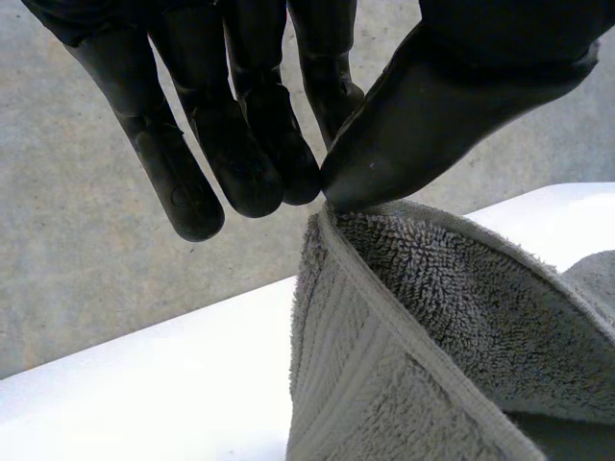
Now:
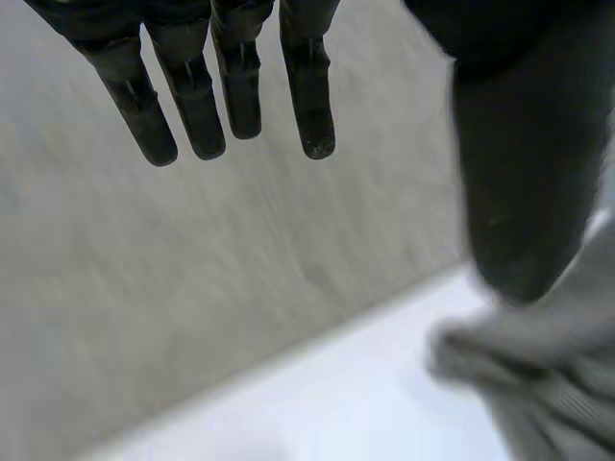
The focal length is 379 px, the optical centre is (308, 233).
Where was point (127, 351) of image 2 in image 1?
[152, 251]
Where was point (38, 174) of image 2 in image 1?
[88, 89]
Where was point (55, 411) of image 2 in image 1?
[90, 293]
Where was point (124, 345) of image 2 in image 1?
[150, 246]
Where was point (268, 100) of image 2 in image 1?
[290, 46]
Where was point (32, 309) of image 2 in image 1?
[76, 206]
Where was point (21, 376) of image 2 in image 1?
[65, 261]
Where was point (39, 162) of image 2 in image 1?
[89, 79]
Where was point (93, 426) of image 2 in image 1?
[120, 311]
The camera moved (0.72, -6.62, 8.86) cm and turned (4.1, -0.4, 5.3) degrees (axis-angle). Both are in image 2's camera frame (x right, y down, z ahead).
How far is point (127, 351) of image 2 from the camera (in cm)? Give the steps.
In image 1: (152, 251)
Lens distortion: small
With the camera's turn undone = (152, 251) rotated by (-4.1, 0.4, -5.3) degrees = (158, 293)
Disparity in y = 293 - 351 = -58 px
Pixels from centre = 293 - 233 = 60 px
Depth = (focal length * move down - pixels from centre * move ahead) / disparity = (379 * (-6.62) - 60 * 8.86) / (-58) = (-2508.98 - 531.6) / (-58) = -3040.58 / (-58) = 52.4 cm
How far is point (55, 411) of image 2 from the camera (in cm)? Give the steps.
In image 1: (90, 293)
Lens distortion: small
With the camera's turn undone = (90, 293) rotated by (-4.1, 0.4, -5.3) degrees = (98, 341)
Disparity in y = 341 - 411 = -70 px
Pixels from centre = 341 - 233 = 108 px
Depth = (focal length * move down - pixels from centre * move ahead) / disparity = (379 * (-6.62) - 108 * 8.86) / (-70) = (-2508.98 - 956.88) / (-70) = -3465.86 / (-70) = 49.5 cm
